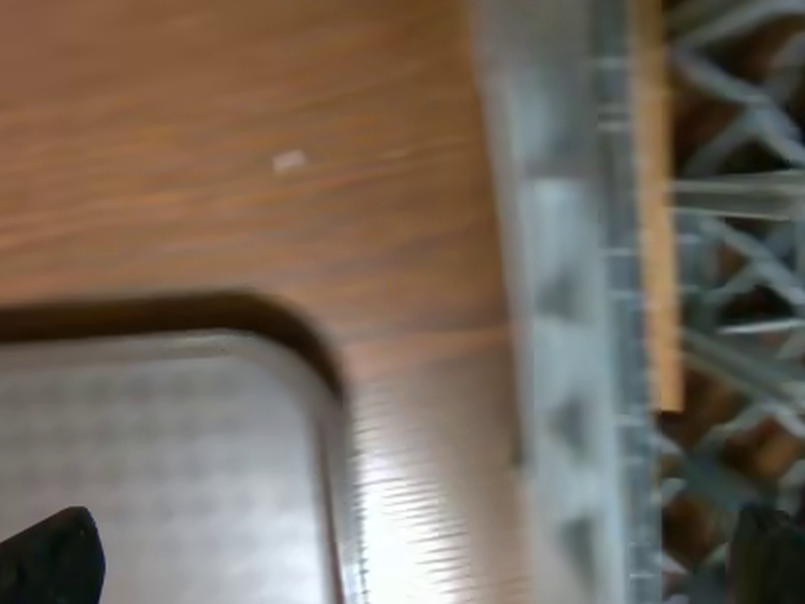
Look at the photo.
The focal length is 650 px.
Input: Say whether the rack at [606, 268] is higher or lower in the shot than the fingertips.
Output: higher
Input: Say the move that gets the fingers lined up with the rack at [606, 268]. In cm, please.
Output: right 4.9cm and up 1.9cm
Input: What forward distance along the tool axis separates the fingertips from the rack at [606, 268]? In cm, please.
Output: 7.4cm
